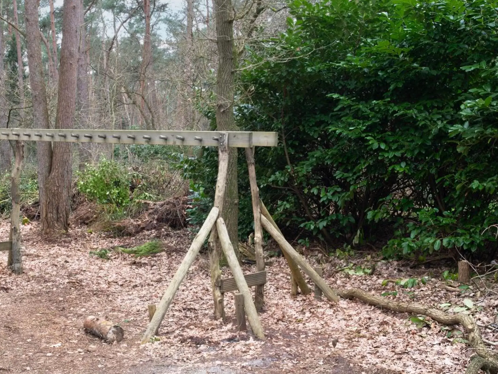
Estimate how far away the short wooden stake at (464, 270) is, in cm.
633.2
